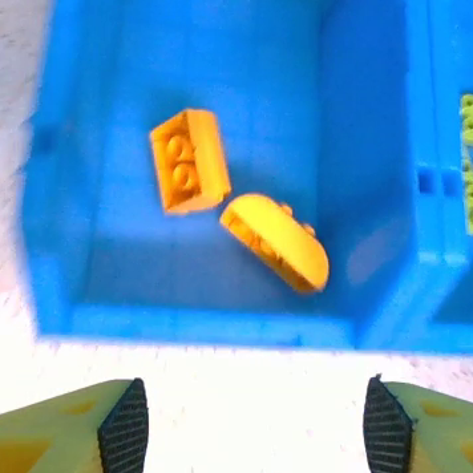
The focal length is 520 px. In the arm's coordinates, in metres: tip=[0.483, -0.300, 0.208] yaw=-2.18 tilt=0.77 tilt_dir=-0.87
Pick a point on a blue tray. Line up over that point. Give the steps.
Blue tray: at (225, 324)
Where the gripper would land: (173, 375)
Offset right in the image ≈ 0.018 m
Offset up in the image ≈ 0.023 m
Image right, in the arm's axes = (cos(yaw), sin(yaw)) = (cos(-2.18), sin(-2.18)) = (-0.572, -0.820)
Image up, in the arm's axes = (-sin(yaw), cos(yaw)) = (0.820, -0.572)
Move = offset right × image right + offset up × image up = 0.018 × (-0.572, -0.820) + 0.023 × (0.820, -0.572) = (0.009, -0.028) m
Goal = tip + move = (0.483, -0.300) + (0.009, -0.028) = (0.492, -0.328) m
Length of the move = √(0.009² + (-0.028)²) = 0.029 m
Lined up to begin with (within 0.02 m)? 0.029 ≥ 0.02, so no
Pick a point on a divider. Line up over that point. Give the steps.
Divider: at (428, 98)
Where the gripper would land: (173, 375)
Offset right in the image ≈ 0.090 m
Offset up in the image ≈ 0.110 m
Image right, in the arm's axes = (cos(yaw), sin(yaw)) = (cos(-2.18), sin(-2.18)) = (-0.572, -0.820)
Image up, in the arm's axes = (-sin(yaw), cos(yaw)) = (0.820, -0.572)
Move = offset right × image right + offset up × image up = 0.090 × (-0.572, -0.820) + 0.110 × (0.820, -0.572) = (0.039, -0.137) m
Goal = tip + move = (0.483, -0.300) + (0.039, -0.137) = (0.522, -0.437) m
Length of the move = √(0.039² + (-0.137)²) = 0.142 m
Lined up to begin with (within 0.02 m)? 0.142 ≥ 0.02, so no
